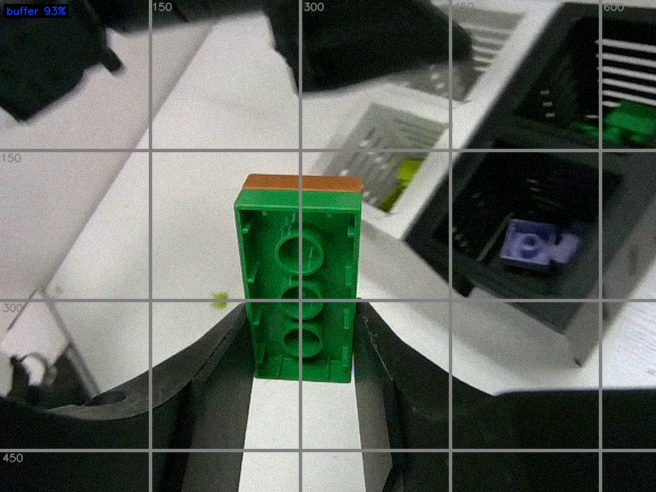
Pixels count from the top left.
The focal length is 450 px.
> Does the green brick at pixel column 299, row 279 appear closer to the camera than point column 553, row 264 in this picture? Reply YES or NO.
YES
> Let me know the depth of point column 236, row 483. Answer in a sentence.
It's 10.8 cm away.
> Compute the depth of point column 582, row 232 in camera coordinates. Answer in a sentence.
The depth is 30.4 cm.
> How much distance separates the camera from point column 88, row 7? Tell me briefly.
23.5 cm.
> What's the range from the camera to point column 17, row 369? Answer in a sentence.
The camera is 52.4 cm from point column 17, row 369.
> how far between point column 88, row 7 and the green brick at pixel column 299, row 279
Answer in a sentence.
I'd say 21.1 cm.
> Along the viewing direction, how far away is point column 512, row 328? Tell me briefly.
Roughly 35.9 cm.
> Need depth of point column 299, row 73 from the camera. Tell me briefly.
Roughly 21.3 cm.
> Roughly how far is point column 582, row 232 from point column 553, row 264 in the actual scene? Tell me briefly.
About 2.9 cm apart.
